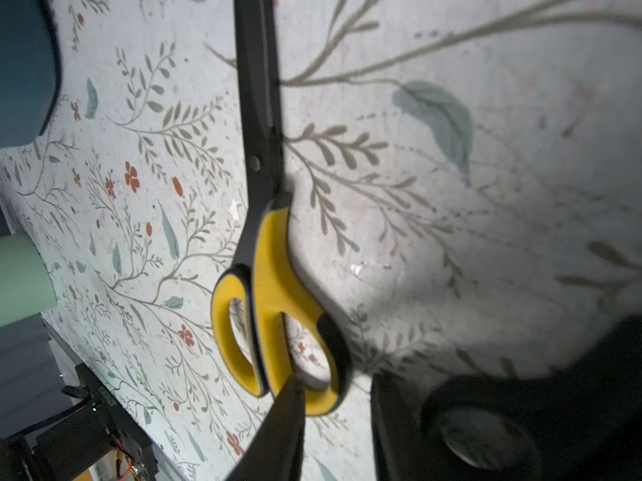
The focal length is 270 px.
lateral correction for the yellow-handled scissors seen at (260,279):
Left
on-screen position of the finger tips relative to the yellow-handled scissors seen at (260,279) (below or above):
Below
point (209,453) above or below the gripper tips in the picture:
Below
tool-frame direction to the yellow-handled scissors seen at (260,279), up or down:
Up
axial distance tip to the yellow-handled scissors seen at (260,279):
2.0cm
